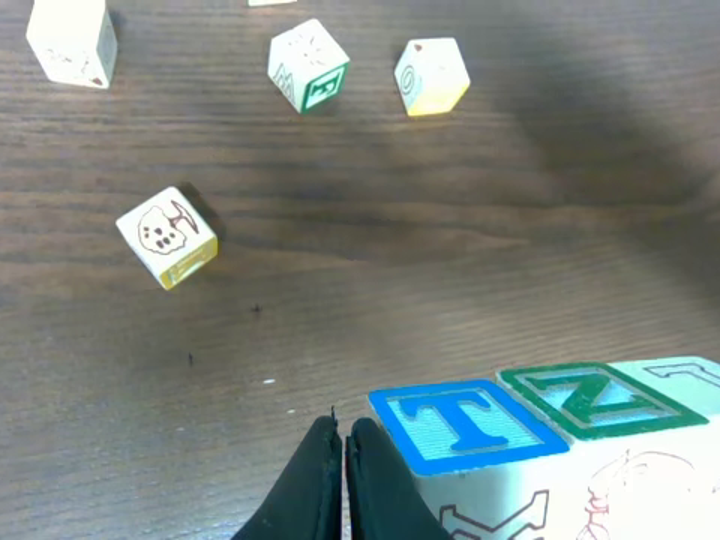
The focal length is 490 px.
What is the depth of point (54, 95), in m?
0.245
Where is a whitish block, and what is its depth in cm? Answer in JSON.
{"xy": [170, 237], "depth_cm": 21.0}
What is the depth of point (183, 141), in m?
0.254
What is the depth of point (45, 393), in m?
0.209
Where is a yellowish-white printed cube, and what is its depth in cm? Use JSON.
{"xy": [432, 80], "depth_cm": 26.5}
